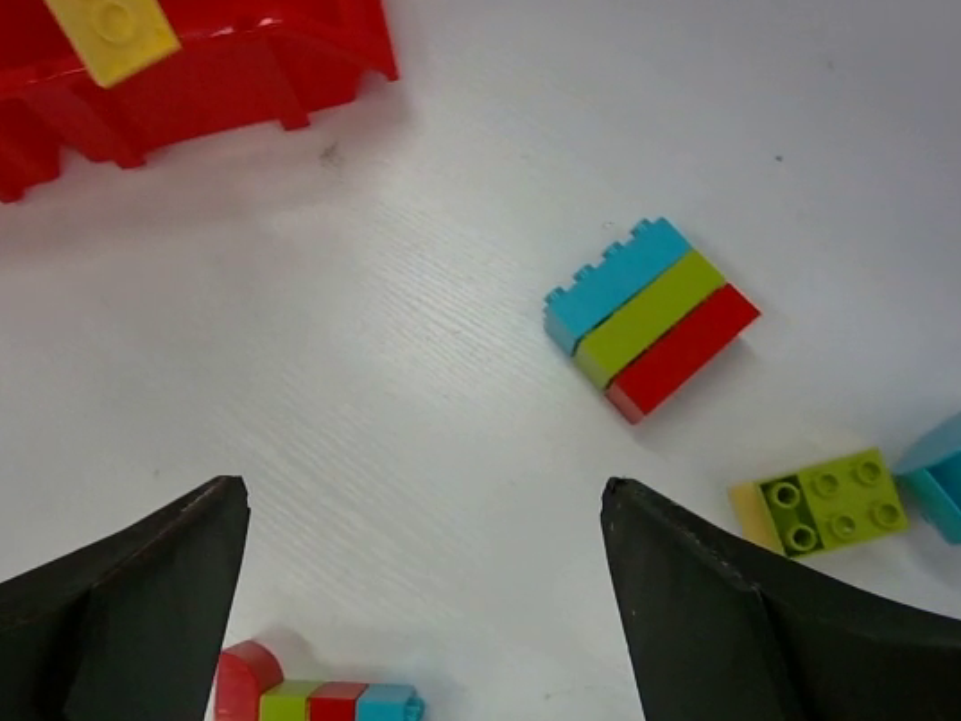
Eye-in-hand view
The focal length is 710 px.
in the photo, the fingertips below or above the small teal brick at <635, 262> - below
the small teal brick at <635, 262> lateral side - right
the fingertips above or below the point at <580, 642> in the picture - above
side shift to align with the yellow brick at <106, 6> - left: 4.0 inches
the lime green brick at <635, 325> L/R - right
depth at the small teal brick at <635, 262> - 11.5 inches
